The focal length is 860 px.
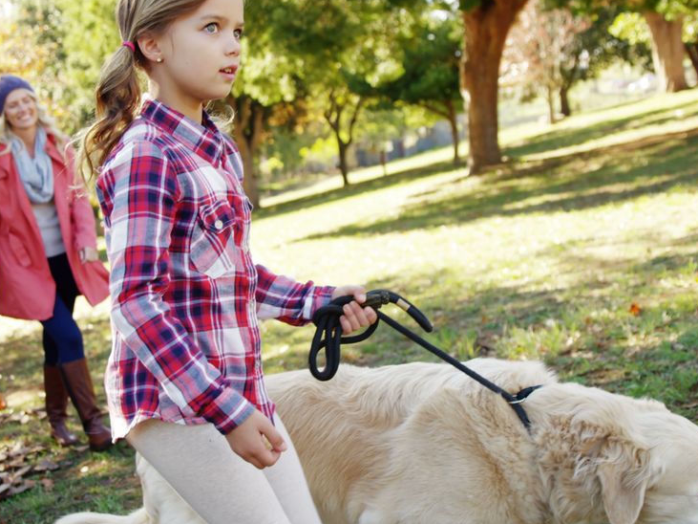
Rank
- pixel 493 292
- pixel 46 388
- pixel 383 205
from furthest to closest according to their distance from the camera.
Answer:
pixel 383 205, pixel 493 292, pixel 46 388

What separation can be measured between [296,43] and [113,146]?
1734cm

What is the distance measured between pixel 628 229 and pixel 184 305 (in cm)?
983

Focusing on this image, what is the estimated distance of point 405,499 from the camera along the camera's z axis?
9.82 ft

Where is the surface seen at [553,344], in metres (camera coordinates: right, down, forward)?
(1.51, 0.61, 6.39)

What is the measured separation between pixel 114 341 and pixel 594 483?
169cm

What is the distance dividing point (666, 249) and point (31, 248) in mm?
6685

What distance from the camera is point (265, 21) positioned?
1926 centimetres

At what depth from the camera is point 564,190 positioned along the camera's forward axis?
17.3m

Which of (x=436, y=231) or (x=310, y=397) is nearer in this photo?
(x=310, y=397)

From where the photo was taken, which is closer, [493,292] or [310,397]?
[310,397]

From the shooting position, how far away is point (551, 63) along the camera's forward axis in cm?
4809

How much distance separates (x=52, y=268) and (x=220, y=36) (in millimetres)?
4135

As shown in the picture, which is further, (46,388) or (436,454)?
(46,388)

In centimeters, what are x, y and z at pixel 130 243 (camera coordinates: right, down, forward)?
(-57, -5, 223)

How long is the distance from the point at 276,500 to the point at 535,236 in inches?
402

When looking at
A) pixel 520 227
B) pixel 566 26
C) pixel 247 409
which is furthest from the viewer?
pixel 566 26

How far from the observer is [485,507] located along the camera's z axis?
294 cm

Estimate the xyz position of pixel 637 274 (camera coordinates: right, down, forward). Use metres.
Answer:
(2.81, 0.13, 8.45)

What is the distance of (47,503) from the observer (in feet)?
17.3

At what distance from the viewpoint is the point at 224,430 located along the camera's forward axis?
2.24m

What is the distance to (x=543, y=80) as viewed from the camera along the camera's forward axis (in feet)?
162

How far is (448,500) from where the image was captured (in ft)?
9.67
